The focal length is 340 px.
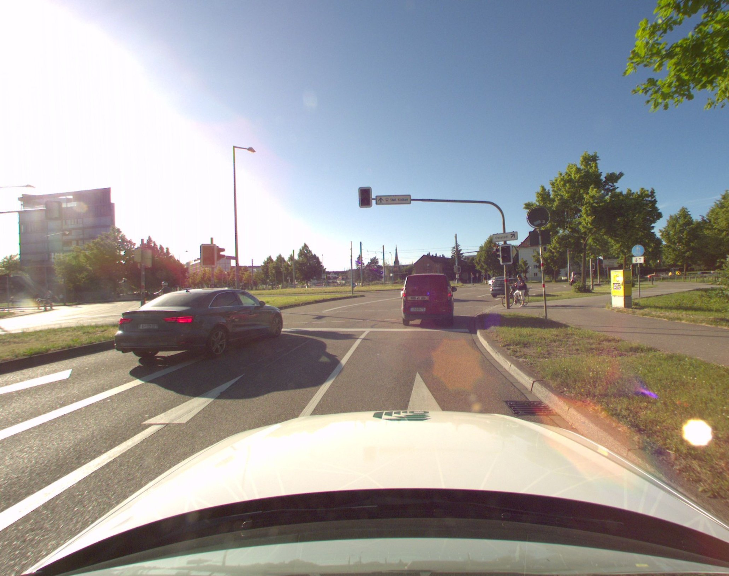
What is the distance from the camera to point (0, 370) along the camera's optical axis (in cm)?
676

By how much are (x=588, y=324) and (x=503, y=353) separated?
4.72 metres

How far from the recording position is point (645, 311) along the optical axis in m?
10.7

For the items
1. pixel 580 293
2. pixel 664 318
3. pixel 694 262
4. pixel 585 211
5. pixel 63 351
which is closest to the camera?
pixel 63 351

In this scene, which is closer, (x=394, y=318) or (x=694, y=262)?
(x=394, y=318)

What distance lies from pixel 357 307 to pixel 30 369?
1389 cm

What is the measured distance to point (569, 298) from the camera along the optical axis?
62.6ft

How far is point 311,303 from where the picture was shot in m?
23.8

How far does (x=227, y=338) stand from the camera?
769 cm

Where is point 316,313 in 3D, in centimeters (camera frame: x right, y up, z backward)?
(-219, -118, -1647)

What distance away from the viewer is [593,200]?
20.9m

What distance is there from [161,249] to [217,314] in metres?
78.6

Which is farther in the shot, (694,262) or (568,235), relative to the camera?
(694,262)

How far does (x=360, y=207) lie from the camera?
54.3ft

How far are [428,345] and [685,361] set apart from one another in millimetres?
4638

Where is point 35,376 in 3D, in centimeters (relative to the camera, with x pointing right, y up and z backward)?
(-542, -145, -628)

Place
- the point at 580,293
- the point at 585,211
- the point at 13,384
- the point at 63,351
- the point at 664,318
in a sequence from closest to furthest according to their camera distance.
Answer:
the point at 13,384 → the point at 63,351 → the point at 664,318 → the point at 585,211 → the point at 580,293

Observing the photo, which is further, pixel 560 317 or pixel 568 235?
pixel 568 235

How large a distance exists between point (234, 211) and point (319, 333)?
13594 mm

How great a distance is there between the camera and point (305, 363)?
6.63 m

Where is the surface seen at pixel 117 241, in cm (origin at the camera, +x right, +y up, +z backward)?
(-4373, 834, -6567)

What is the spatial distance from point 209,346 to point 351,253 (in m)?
24.3

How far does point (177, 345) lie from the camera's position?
6.26 m
